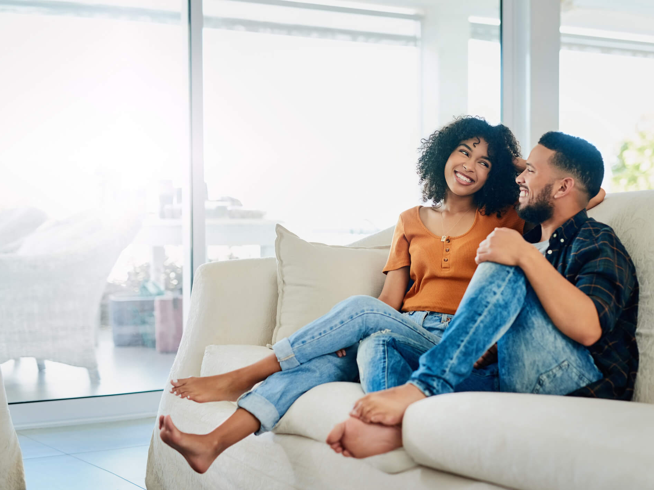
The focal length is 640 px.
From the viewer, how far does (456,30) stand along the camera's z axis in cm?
348

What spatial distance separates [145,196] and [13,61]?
799 millimetres

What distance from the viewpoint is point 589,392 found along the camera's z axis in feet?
4.09

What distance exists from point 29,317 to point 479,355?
2.26 m

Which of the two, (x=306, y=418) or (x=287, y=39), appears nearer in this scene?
(x=306, y=418)

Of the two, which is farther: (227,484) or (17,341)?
(17,341)

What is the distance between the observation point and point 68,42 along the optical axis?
292cm

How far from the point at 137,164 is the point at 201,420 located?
1625mm

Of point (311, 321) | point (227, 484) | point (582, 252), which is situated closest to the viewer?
point (582, 252)

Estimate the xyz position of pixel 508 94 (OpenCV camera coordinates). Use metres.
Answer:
(0.99, -0.82, 3.50)

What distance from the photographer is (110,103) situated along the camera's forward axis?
2.98 m

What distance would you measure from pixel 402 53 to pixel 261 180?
104 centimetres

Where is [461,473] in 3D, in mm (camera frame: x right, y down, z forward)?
(230, 390, 1095)

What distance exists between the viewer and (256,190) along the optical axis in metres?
3.12

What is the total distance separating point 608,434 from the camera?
0.94m

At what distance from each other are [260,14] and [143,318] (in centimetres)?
156

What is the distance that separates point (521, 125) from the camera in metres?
3.45

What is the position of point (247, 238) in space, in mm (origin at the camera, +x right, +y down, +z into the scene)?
(-383, -33, 3113)

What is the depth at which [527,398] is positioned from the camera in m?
1.12

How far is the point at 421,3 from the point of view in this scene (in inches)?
135

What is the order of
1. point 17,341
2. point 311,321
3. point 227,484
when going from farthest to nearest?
point 17,341 → point 311,321 → point 227,484

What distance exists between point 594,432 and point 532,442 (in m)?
0.09

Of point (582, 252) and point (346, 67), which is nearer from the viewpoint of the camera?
point (582, 252)
